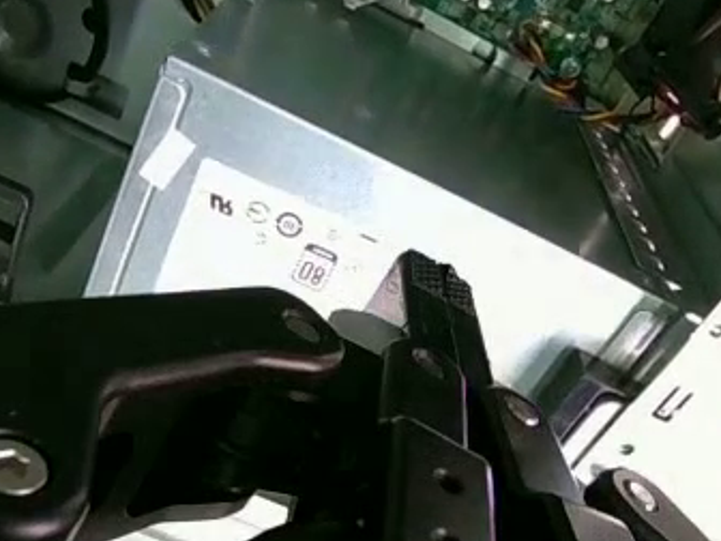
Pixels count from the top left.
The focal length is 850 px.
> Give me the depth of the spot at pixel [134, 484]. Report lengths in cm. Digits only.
9.7
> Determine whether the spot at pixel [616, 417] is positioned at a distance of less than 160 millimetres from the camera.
no
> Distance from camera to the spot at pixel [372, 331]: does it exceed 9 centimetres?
yes
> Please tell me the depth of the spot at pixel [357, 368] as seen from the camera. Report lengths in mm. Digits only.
121
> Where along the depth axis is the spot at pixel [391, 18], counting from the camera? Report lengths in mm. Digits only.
313
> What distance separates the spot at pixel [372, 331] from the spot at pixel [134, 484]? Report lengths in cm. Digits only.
5.1
